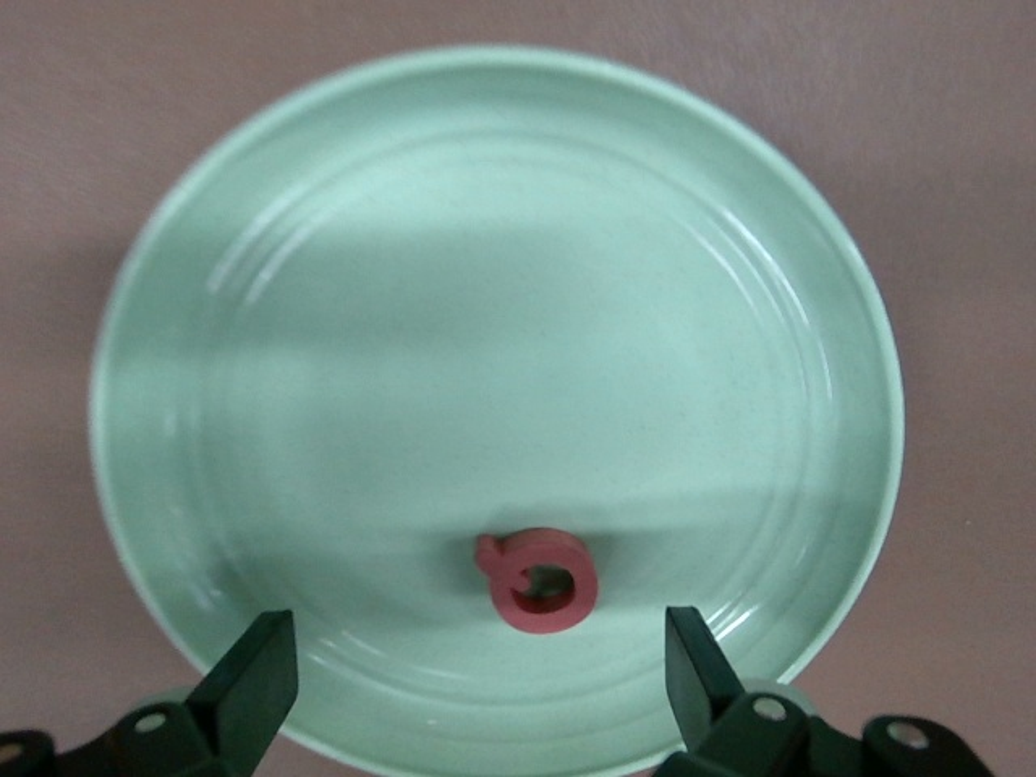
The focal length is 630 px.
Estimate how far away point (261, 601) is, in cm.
18.2
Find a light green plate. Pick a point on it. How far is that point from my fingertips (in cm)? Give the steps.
Where the fingertips would meet: pixel (480, 619), depth ≈ 16.4 cm
Light green plate: pixel (473, 292), depth ≈ 16.1 cm
Ahead = object depth - fingertip depth = 16.1 - 16.4 = -0.3 cm
Right of the fingertips ≈ -0.2 cm
Down from the fingertips ≈ -8.5 cm
Total distance = √(ahead² + right² + down²) = √((-0.3)² + (-0.2)² + (-8.5)²) = 8.5 cm
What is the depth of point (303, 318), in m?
0.163
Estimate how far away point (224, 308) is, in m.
0.158
